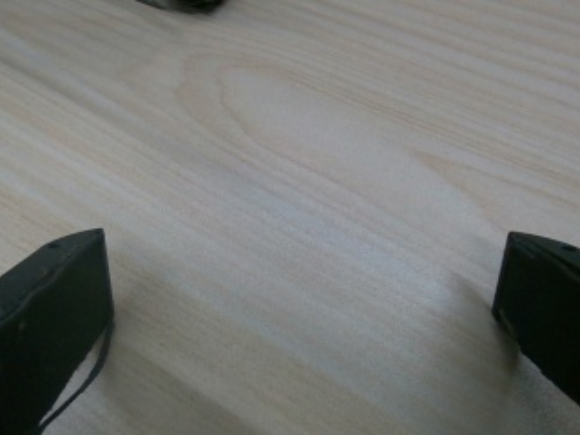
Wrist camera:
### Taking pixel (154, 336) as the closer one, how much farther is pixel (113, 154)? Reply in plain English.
0.9 inches behind.

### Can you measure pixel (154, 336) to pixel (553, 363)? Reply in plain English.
Roughly 3.3 inches.

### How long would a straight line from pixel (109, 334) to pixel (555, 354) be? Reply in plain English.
Around 3.7 inches, point to point.

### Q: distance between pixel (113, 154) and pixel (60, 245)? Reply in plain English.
Straight line: 2.1 inches.

